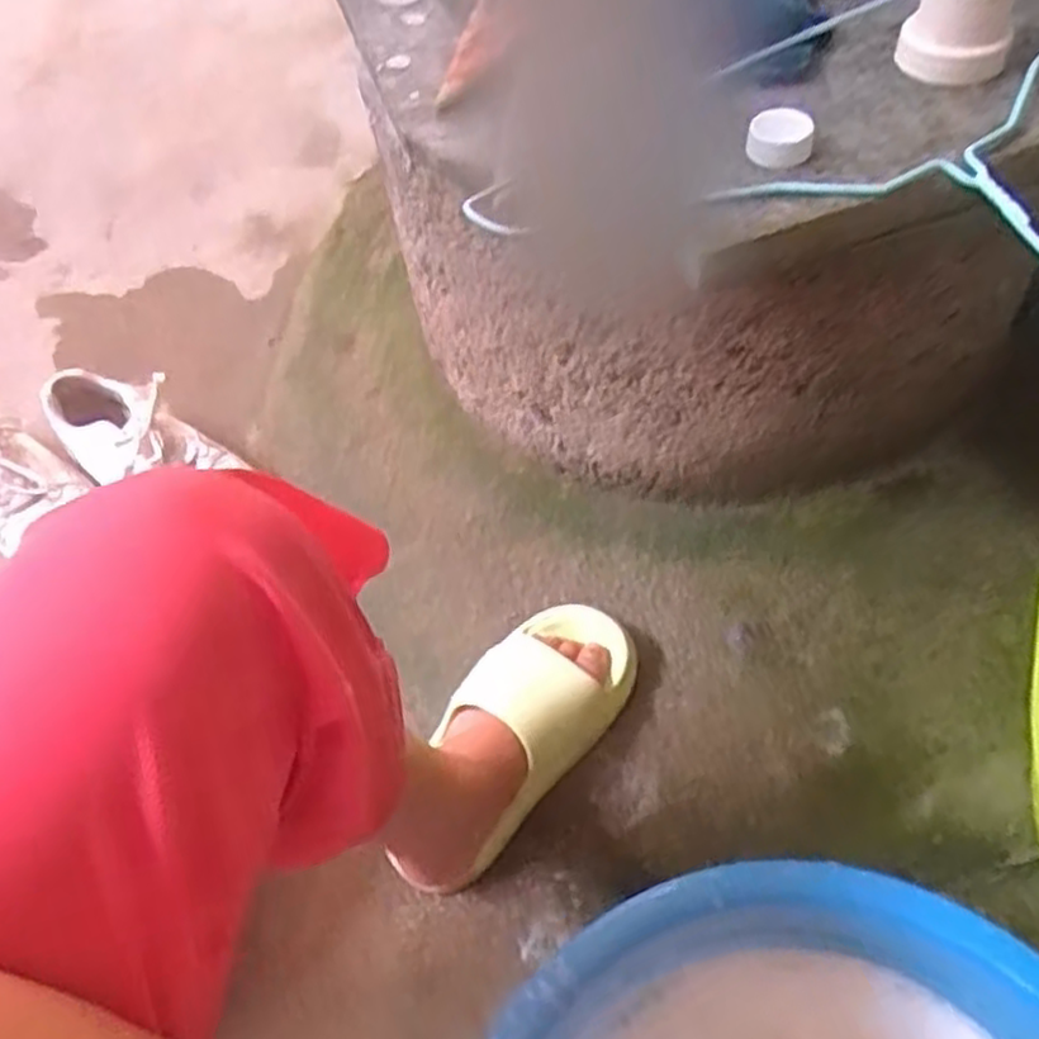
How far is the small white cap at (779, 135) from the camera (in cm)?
47.6
